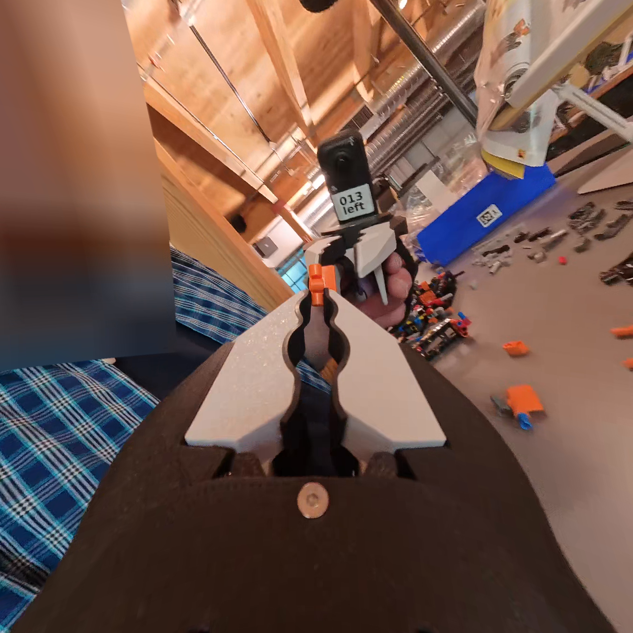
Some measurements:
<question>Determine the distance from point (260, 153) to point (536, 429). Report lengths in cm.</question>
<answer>522.1 centimetres</answer>
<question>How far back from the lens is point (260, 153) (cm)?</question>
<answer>443.7 centimetres</answer>
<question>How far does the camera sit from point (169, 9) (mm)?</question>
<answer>2125 millimetres</answer>
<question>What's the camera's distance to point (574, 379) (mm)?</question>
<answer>161 millimetres</answer>
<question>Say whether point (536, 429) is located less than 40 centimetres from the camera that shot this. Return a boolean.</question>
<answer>true</answer>
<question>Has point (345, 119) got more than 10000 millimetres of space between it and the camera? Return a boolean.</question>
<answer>false</answer>
